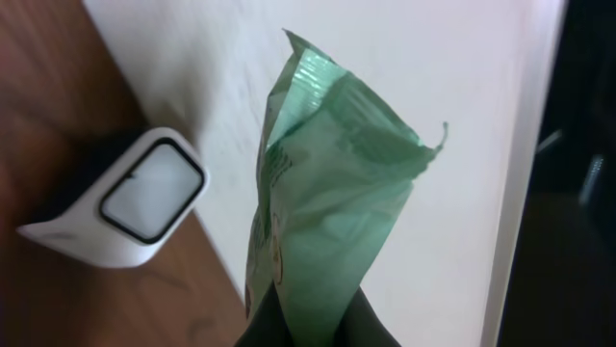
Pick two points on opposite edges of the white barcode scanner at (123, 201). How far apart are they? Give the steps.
Real size ~ 13.7 cm
Edges: (71, 257), (183, 139)
Apparent size = sqrt((183 - 71)**2 + (257 - 139)**2) = 163 px
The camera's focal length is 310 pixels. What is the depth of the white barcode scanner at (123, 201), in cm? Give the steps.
Distance = focal length * real size / apparent size = 310 * 13.7 / 163 = 26.1 cm
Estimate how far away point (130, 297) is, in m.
0.335
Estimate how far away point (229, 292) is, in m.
0.493
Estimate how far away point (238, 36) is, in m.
0.265
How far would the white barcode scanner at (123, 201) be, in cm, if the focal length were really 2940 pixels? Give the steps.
Distance = focal length * real size / apparent size = 2940 * 13.7 / 163 = 247.1 cm
